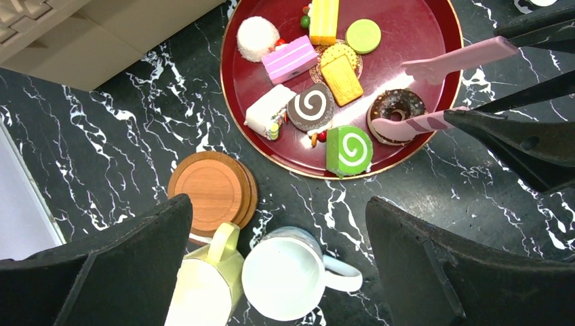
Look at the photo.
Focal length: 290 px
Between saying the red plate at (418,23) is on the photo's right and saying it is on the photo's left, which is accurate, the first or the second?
The first.
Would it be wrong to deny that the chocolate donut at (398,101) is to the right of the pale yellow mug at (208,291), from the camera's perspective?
Yes.
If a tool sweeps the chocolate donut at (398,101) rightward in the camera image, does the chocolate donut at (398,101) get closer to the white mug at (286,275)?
No.
